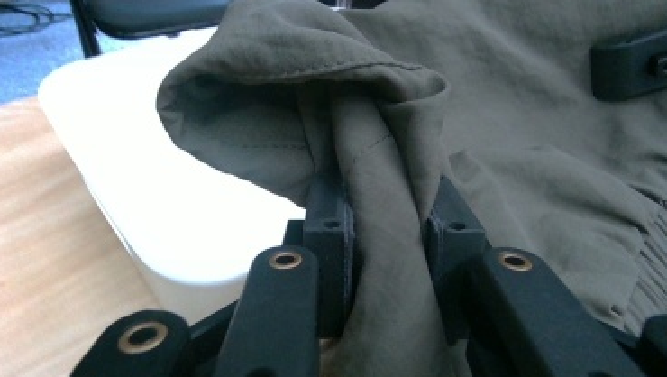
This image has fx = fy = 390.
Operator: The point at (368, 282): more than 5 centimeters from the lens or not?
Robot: Yes
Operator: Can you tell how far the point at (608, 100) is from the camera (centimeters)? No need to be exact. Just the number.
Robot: 17
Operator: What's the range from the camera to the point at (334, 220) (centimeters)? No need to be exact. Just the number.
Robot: 8
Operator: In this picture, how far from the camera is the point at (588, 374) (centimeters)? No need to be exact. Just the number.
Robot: 5
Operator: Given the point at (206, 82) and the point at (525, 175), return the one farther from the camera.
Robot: point at (525, 175)
